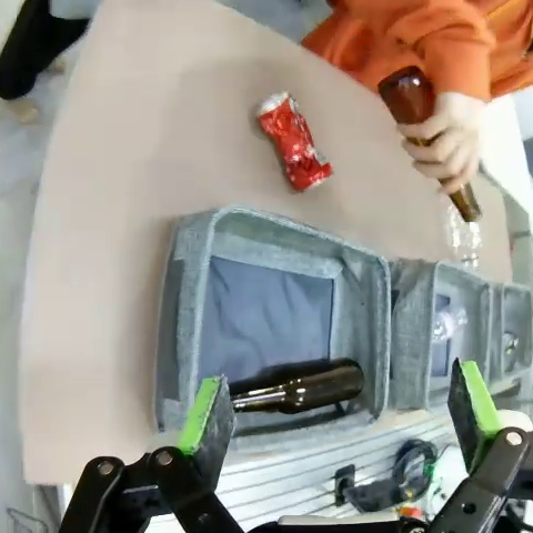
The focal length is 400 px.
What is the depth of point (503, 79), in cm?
64.4
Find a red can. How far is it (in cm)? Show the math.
Position in the image: (308, 169)
Edges: (268, 98), (316, 184)
Apparent size = √((316 − 268)² + (184 − 98)²) = 98 px
Real size ≈ 12.4 cm
Distance = focal length × real size / apparent size = 400 × 12.4 / 98 = 50.6 cm
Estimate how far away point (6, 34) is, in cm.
96.7
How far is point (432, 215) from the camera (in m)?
0.76
